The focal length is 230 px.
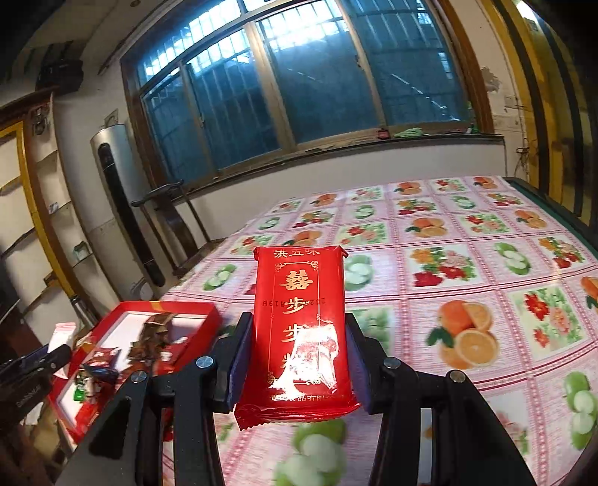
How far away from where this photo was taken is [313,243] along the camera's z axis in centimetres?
44.4

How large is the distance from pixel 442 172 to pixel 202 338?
1.389m

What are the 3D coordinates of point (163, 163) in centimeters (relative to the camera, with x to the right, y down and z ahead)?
(-125.7, -89.9, 180.5)

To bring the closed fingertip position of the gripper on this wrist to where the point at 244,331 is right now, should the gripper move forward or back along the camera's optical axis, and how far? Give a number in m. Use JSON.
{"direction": "back", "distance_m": 0.033}

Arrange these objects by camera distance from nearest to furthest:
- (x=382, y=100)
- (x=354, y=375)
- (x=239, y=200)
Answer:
(x=354, y=375), (x=382, y=100), (x=239, y=200)

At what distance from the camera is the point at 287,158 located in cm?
135.6

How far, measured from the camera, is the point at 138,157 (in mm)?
1583

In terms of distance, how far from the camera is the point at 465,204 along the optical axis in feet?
1.323

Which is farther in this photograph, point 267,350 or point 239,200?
point 239,200

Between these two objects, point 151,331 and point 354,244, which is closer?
point 151,331

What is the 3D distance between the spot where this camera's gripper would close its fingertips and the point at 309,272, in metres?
0.030

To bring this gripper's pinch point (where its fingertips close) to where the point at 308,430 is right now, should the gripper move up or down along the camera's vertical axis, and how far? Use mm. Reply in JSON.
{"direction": "down", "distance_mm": 101}

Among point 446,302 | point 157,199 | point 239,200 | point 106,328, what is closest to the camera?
point 446,302

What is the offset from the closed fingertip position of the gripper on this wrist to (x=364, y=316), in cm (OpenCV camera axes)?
(7.6, 2.8, 11.3)

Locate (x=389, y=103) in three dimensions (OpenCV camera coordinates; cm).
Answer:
(56.9, -93.1, 107.3)

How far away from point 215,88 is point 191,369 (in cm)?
198.7

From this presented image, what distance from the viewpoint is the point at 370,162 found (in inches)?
47.08

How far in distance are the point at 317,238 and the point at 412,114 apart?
48.19 inches

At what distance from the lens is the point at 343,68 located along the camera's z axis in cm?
103.0

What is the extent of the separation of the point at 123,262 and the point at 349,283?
221.1 centimetres

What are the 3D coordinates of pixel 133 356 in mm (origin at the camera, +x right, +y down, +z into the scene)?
(-204, 123, 217)

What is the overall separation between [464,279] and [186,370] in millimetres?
300

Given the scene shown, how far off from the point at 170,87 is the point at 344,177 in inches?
68.83

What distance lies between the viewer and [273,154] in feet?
4.837

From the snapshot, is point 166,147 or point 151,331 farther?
point 166,147

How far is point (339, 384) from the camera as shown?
0.296ft

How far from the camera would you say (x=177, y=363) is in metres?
0.195
